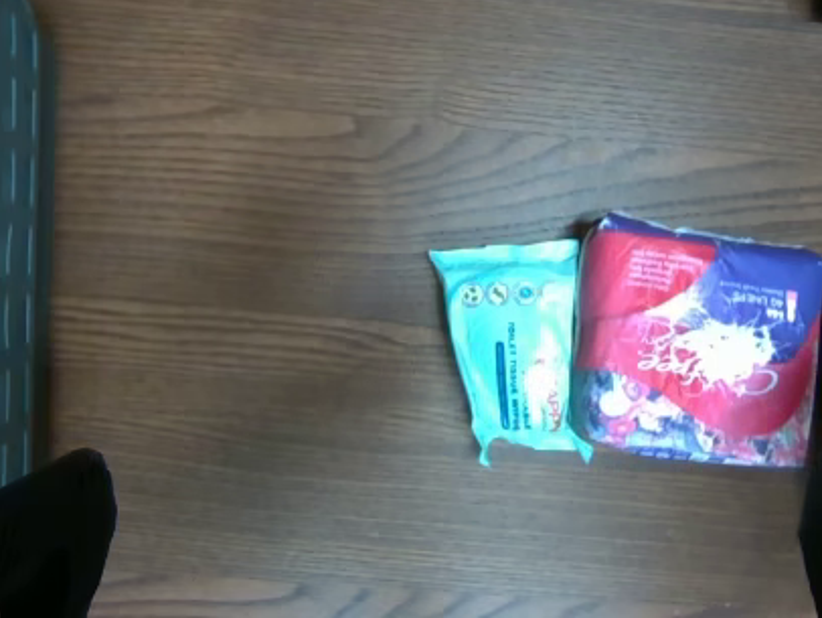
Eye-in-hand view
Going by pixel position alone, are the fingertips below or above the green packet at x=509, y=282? below
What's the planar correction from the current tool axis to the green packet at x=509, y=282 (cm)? 3.6 cm to the right and 10.8 cm down
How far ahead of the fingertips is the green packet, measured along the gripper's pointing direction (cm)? approximately 26.2 cm
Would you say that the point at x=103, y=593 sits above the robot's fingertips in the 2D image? no
